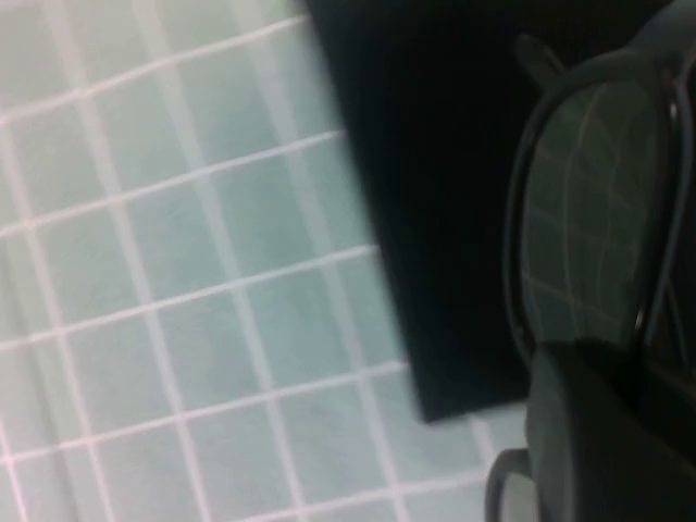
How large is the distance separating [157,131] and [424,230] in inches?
5.57

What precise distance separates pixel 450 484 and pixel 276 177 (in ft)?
0.533

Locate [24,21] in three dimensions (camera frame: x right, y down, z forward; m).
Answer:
(-0.157, -0.124, 0.325)

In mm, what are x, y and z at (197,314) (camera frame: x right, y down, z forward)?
(-70, 19, 312)

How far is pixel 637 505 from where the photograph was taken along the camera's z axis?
2.76 inches

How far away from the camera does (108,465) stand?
1.032 feet

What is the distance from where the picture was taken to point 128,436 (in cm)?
31.4

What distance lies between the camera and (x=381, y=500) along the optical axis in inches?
11.93

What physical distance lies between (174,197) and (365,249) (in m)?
0.095

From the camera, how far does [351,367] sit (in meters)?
0.305

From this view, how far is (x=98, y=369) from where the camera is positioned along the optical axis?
316mm

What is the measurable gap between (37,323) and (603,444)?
0.296m

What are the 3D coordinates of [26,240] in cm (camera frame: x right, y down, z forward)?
(-15.4, -1.7, 32.1)

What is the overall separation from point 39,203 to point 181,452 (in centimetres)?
13.8

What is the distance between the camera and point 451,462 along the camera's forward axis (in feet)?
0.988

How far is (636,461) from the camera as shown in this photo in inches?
3.12

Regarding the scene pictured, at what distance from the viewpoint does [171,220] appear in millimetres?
315
